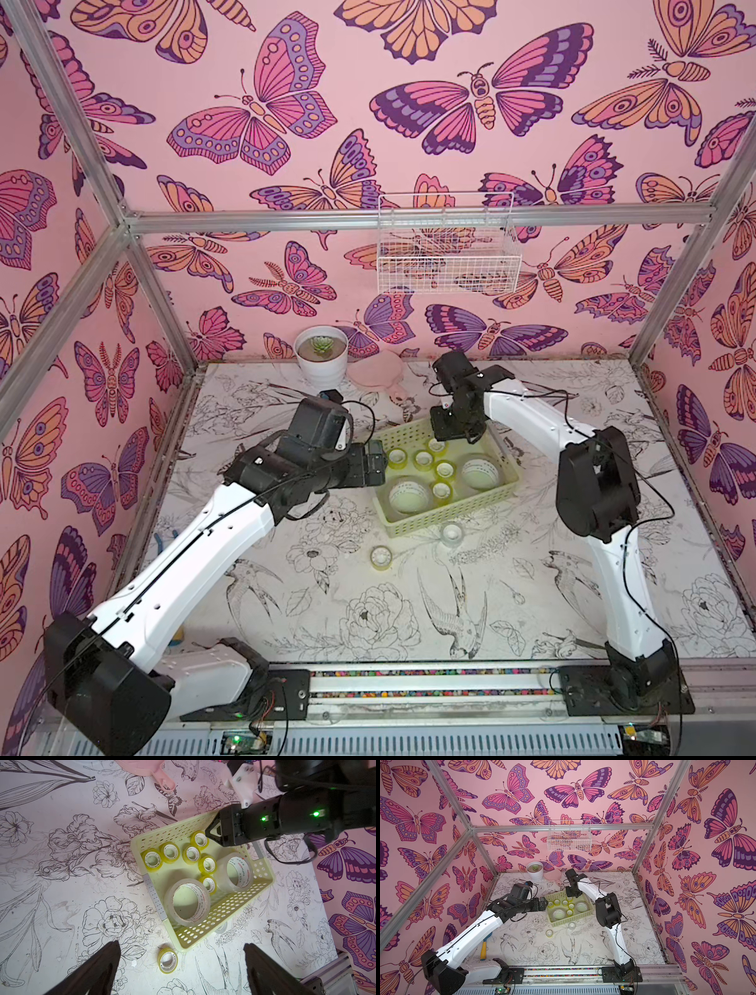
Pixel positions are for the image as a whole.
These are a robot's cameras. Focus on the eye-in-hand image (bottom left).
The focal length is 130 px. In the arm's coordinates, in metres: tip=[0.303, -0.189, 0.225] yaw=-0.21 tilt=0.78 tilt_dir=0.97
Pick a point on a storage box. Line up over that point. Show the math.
Storage box: at (213, 915)
Where the gripper would land: (147, 923)
Offset right in the image ≈ 0.140 m
Offset up in the image ≈ 0.015 m
Image right, in the arm's axes = (cos(yaw), sin(yaw)) = (cos(-0.21), sin(-0.21)) = (0.978, -0.208)
Image up, in the arm's axes = (-sin(yaw), cos(yaw)) = (0.208, 0.978)
Move = offset right · image right + offset up · image up = 0.140 · (0.978, -0.208) + 0.015 · (0.208, 0.978) = (0.140, -0.014) m
Target = tip + move = (0.303, -0.189) + (0.140, -0.014) = (0.443, -0.203) m
Distance to move = √(0.140² + (-0.014)²) = 0.141 m
Lined up before the move (within 0.02 m)? 0.141 ≥ 0.02, so no
